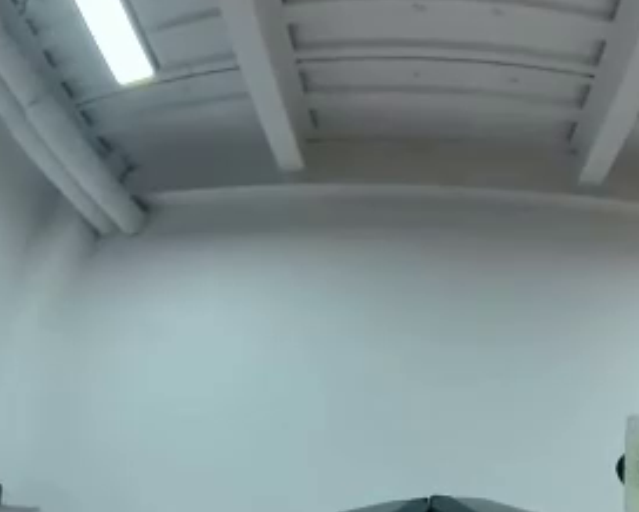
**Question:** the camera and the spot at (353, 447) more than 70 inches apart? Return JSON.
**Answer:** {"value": false}

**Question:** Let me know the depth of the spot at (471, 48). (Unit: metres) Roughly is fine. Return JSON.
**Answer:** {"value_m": 1.29}

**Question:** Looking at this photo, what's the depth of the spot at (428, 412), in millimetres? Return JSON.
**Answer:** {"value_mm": 1175}

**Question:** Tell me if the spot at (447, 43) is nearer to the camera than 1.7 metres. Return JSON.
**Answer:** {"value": true}

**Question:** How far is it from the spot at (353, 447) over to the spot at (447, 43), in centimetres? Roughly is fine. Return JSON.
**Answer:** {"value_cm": 165}

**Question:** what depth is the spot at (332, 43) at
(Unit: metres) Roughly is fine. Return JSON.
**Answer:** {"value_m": 1.46}

